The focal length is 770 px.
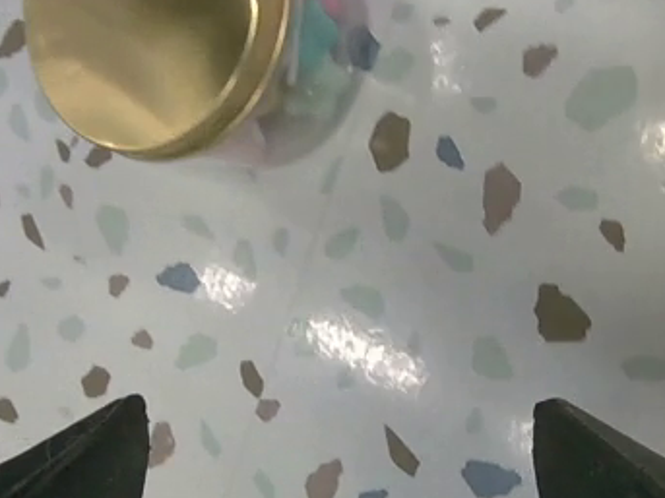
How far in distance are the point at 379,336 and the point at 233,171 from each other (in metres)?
0.080

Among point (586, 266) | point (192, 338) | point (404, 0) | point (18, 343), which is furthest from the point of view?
point (18, 343)

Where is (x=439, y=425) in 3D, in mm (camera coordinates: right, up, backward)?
(35, -58, -244)

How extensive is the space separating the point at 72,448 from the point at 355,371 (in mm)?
153

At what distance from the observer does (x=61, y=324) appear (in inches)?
12.47

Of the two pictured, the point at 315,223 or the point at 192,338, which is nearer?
the point at 315,223

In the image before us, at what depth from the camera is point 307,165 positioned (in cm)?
26.7

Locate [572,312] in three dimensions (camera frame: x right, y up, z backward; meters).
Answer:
(0.072, -0.019, -0.226)

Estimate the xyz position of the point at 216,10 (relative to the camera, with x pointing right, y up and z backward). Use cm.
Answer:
(-3.0, 6.0, -20.1)

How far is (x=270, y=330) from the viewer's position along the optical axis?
0.894 feet

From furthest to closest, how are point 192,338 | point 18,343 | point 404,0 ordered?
point 18,343, point 192,338, point 404,0

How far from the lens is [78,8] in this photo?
0.222 meters

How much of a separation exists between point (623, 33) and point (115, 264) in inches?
7.84

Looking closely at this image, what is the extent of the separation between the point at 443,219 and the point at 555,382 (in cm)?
6.2

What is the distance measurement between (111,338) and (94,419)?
182mm

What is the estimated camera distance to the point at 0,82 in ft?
1.085

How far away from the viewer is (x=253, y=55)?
19.8 cm

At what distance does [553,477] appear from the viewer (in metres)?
0.132

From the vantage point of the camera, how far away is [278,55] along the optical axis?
0.662 ft

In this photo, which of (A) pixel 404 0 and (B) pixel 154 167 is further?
(B) pixel 154 167

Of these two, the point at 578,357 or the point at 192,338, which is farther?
the point at 192,338

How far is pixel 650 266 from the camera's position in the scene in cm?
21.7

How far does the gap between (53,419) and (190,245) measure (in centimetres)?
10.4
